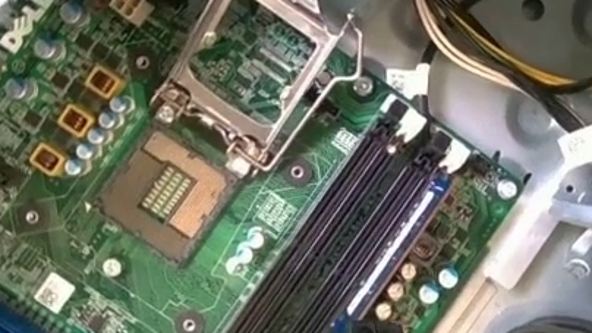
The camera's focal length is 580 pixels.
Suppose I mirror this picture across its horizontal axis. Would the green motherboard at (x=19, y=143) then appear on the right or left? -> left
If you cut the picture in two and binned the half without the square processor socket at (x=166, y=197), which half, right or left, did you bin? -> right
